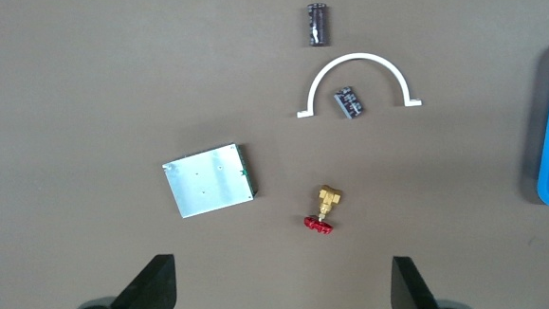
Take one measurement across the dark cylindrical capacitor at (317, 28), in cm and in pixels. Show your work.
Physical size ~ 6.4 cm
Opposite edges: (317, 3), (318, 45)
Size in pixels = sqrt((318 - 317)**2 + (45 - 3)**2) = 42 px
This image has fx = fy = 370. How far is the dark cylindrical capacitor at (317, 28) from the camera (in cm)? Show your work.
Depth = focal length * physical size / size in pixels = 370 * 6.4 / 42 = 56.4 cm
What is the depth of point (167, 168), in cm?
60.6
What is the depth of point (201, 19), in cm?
59.8
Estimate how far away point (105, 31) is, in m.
0.61
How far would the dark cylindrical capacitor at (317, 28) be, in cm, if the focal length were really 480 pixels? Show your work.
Depth = focal length * physical size / size in pixels = 480 * 6.4 / 42 = 73.1 cm
